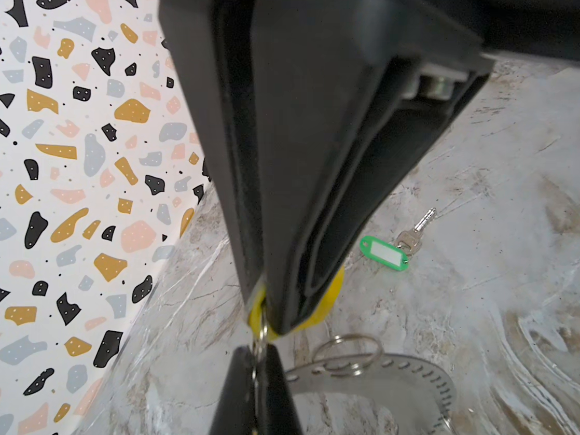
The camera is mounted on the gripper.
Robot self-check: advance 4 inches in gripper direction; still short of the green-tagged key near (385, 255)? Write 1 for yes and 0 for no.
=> 1
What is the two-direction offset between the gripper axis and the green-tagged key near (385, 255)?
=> Right by 5.3 inches and down by 5.3 inches
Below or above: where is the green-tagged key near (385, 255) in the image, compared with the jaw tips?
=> Above
